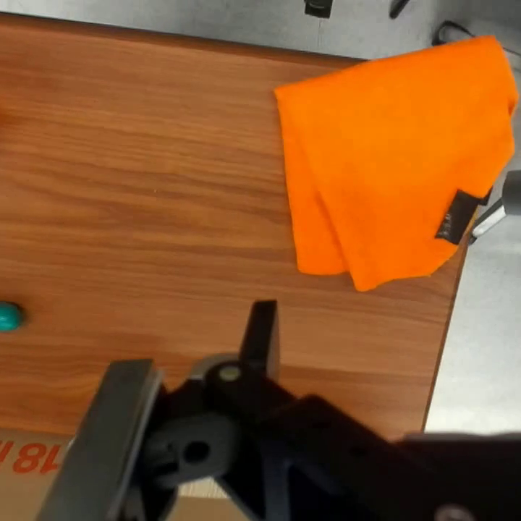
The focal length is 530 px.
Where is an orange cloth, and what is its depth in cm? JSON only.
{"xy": [399, 138], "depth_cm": 37.7}
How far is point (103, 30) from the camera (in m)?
0.363
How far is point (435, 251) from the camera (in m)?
0.408
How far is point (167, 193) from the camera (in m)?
0.399
